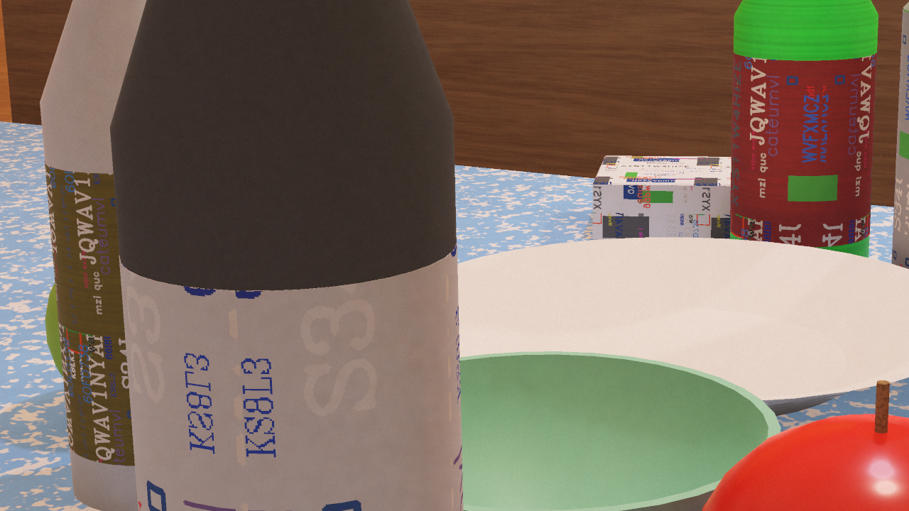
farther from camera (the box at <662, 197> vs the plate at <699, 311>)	box
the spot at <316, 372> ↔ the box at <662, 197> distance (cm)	50.9
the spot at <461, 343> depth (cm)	58.1
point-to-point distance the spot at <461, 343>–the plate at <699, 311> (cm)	11.1
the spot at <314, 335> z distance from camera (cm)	26.8
